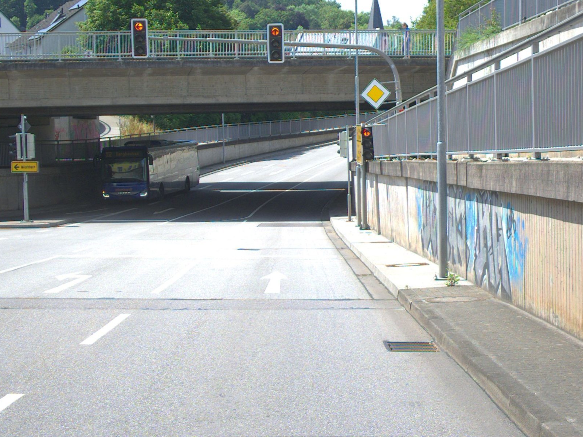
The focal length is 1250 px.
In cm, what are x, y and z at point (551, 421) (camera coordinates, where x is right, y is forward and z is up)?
(158, 758, -123)

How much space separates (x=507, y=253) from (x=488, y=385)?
586cm

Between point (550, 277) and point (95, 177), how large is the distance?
56.1m

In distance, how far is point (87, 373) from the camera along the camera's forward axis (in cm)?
1051

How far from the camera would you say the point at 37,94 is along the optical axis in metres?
52.8

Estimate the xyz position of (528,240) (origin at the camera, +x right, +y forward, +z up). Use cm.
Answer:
(266, 1394, -24)

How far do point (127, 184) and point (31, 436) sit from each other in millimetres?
56830

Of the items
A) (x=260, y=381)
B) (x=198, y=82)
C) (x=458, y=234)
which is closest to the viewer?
(x=260, y=381)

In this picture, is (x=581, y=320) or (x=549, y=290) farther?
(x=549, y=290)

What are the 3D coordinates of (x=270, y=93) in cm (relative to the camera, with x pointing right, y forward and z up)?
(-92, 5438, 541)

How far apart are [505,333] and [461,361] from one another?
119 cm

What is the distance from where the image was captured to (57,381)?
996cm

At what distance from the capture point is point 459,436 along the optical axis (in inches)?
310

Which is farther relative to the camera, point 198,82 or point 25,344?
point 198,82

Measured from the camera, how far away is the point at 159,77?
176ft

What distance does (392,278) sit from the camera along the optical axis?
20.4 metres

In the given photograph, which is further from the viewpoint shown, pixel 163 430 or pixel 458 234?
pixel 458 234

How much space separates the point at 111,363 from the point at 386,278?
10856 millimetres

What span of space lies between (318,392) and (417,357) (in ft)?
7.46

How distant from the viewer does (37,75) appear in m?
51.9

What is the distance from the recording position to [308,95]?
2152 inches

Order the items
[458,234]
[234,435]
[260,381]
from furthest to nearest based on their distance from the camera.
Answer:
[458,234]
[260,381]
[234,435]

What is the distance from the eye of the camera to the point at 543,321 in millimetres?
12993
